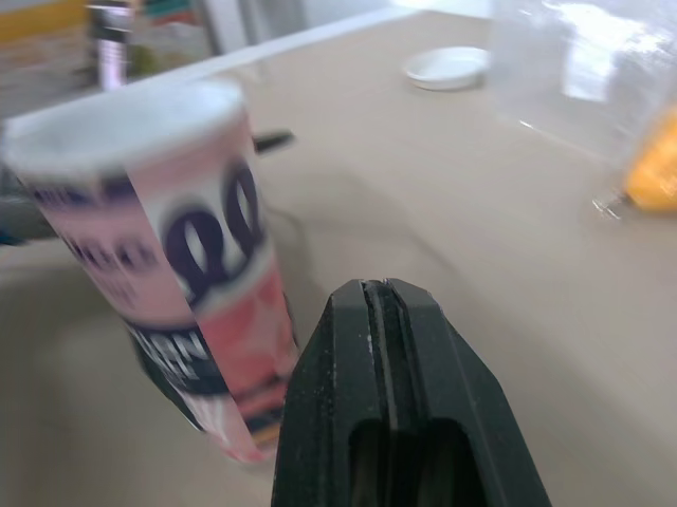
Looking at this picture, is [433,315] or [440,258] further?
[440,258]

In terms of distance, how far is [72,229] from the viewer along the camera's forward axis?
0.109 meters

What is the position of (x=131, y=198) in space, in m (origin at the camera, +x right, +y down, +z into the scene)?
(-0.053, -0.014, 0.105)

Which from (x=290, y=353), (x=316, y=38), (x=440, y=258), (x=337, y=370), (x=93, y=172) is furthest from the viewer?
(x=316, y=38)

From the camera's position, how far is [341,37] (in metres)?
0.819

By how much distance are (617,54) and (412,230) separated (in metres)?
0.235

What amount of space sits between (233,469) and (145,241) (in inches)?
4.87

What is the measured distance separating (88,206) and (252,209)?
0.147 ft

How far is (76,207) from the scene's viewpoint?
0.105 metres

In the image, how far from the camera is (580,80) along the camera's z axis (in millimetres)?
369

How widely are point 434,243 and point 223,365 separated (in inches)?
7.20

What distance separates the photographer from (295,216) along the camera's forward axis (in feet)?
1.097

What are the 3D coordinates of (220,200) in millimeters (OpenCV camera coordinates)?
(-34, -15, 118)

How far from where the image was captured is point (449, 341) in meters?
0.068

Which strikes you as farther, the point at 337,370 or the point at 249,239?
the point at 249,239

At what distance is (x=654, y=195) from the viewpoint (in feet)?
0.904

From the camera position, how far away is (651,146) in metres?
0.281
